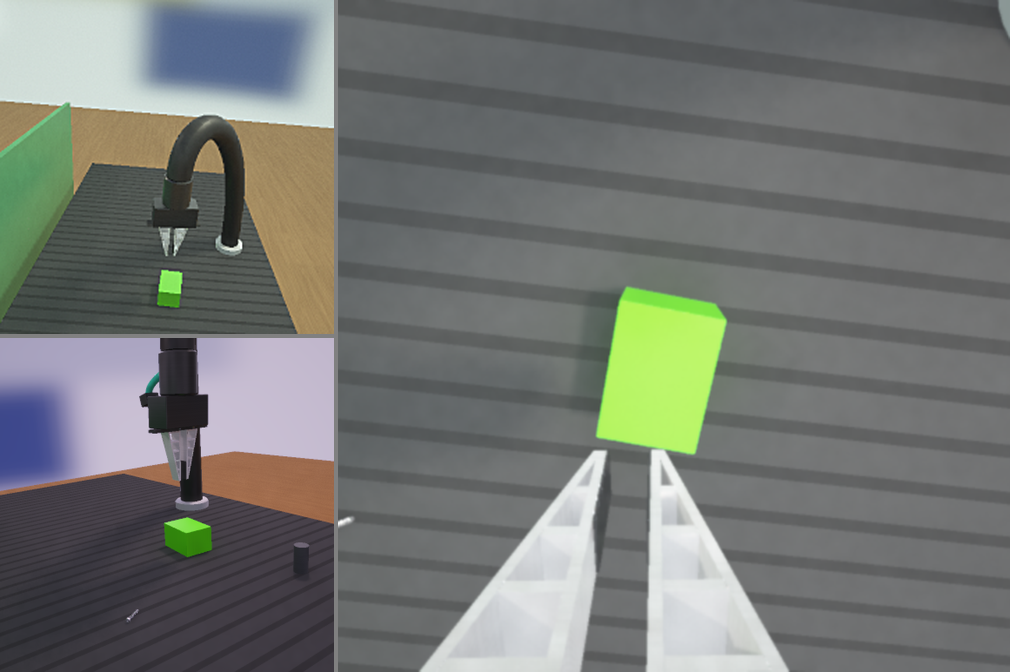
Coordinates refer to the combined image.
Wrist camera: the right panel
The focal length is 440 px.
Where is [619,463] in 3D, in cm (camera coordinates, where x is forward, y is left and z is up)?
(30.9, 4.0, -9.1)

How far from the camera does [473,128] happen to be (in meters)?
0.251

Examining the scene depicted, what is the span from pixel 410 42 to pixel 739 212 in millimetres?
209

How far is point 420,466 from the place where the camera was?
0.305 metres

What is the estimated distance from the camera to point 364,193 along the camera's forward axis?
25.8 cm

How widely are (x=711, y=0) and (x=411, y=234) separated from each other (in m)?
0.221

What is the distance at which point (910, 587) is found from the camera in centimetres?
34.3

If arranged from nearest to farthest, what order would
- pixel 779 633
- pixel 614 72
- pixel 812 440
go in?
1. pixel 614 72
2. pixel 812 440
3. pixel 779 633

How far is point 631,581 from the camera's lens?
335 mm

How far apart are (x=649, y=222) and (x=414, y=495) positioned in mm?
257

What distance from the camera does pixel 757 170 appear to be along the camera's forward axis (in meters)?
0.262

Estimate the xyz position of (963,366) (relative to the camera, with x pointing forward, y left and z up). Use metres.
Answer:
(0.298, -0.193, -0.020)

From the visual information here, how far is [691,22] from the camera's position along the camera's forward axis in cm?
24.2

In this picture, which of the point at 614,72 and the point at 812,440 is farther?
the point at 812,440

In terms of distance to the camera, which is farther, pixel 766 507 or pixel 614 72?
pixel 766 507

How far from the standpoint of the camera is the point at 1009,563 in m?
0.340

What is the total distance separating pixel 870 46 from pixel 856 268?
12.3 cm
